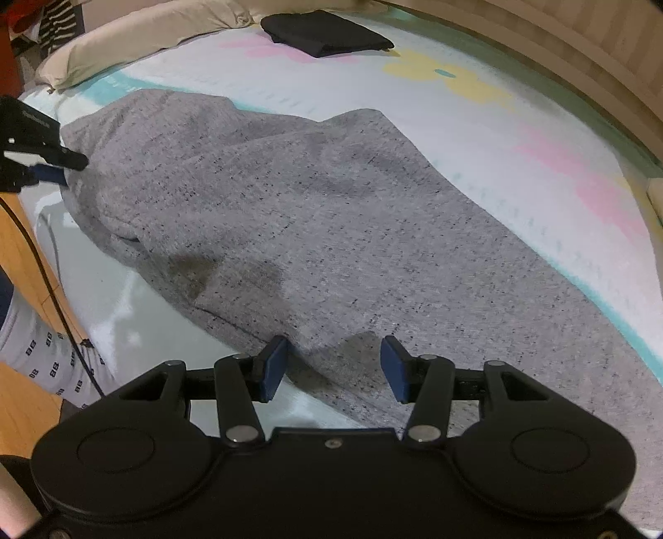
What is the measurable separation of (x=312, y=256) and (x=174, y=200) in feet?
0.360

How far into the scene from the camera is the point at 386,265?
0.210 m

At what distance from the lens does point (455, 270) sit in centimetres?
21.5

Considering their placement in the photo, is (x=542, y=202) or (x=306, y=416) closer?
(x=306, y=416)

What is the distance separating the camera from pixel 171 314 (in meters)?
0.187

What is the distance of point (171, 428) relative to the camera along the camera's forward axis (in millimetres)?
55

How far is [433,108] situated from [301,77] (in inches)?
8.34

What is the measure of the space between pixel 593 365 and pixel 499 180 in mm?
236

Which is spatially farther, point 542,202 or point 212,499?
point 542,202

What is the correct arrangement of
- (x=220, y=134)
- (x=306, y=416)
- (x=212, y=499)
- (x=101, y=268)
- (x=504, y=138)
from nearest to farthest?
(x=212, y=499)
(x=306, y=416)
(x=101, y=268)
(x=220, y=134)
(x=504, y=138)

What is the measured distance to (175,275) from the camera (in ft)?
0.615

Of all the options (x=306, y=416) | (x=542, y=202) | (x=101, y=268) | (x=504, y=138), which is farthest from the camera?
(x=504, y=138)

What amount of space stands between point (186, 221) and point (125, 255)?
63 millimetres

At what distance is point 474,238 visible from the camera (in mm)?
234

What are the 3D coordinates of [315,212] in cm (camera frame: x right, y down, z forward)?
(-1.4, -5.0, 22.2)

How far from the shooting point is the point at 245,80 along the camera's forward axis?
394 mm

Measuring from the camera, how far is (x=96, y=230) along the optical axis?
0.207 meters

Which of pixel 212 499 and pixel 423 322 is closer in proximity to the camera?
pixel 212 499

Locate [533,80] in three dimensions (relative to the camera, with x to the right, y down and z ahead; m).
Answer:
(0.650, -0.652, 0.696)

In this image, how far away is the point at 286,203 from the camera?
21.8 cm

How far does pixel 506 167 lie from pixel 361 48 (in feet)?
1.398

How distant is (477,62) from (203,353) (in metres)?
0.973

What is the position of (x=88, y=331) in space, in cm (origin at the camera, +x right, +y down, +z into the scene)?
(-17.6, 3.7, 16.9)
